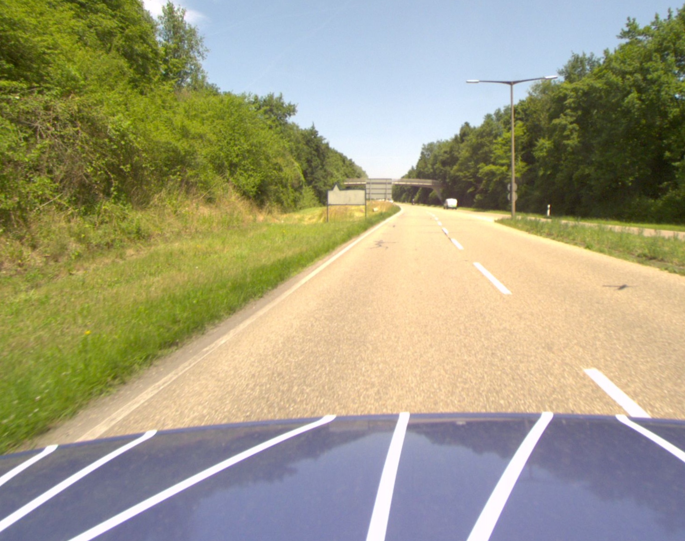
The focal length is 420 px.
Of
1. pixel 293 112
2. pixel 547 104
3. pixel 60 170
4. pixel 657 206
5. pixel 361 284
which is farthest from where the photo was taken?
pixel 293 112

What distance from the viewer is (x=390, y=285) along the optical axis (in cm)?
832

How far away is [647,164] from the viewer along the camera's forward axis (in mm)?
30749

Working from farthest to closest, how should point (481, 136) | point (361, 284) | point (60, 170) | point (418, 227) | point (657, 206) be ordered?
point (481, 136)
point (657, 206)
point (418, 227)
point (60, 170)
point (361, 284)

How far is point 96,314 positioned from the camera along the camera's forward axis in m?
7.24

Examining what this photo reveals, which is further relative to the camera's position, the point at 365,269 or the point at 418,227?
the point at 418,227

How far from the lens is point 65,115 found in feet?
37.2

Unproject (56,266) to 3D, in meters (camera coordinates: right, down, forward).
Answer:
(-6.05, -0.19, 10.31)

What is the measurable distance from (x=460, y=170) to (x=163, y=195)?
63428 millimetres

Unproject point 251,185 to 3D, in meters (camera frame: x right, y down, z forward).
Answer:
(-4.79, -4.72, 23.68)

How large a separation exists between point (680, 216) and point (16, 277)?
32.2 metres

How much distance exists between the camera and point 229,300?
6.71 m

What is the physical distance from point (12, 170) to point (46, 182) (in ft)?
4.95

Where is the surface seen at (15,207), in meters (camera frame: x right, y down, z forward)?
(-6.40, -1.35, 9.44)

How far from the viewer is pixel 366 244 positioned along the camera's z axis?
1548 centimetres

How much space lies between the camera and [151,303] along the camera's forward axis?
7.18 m

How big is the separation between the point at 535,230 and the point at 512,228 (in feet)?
11.4

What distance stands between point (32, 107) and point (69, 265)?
15.1ft

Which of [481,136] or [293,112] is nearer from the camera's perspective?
[293,112]

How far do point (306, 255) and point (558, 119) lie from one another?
3925cm

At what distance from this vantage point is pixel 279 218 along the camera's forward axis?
29897mm

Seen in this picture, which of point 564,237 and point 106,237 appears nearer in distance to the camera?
point 106,237

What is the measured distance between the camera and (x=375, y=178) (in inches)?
2594
